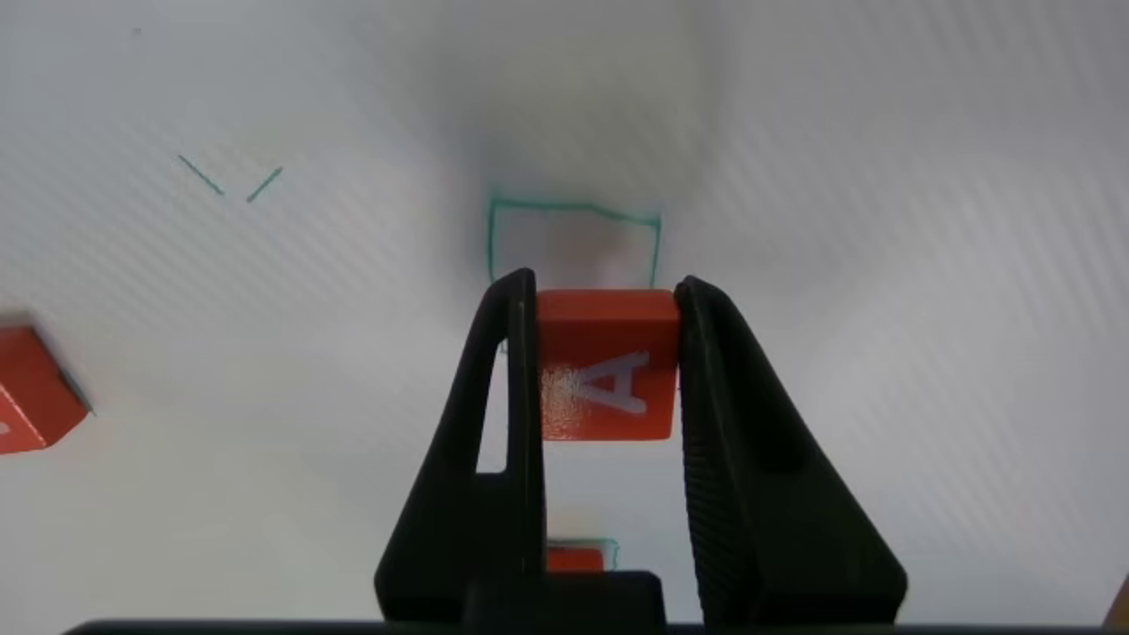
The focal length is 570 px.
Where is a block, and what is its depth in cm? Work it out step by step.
Location: (605, 328)
Opposite edges: (607, 291), (607, 440)
Span in pixels = 440 − 291 = 149 px
Real span ≈ 3.1 cm
Distance from the camera = focal length × real span / span in pixels = 570 × 3.1 / 149 = 11.9 cm
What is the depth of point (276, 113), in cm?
12.3
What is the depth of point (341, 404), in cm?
16.0
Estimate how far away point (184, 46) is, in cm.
11.6
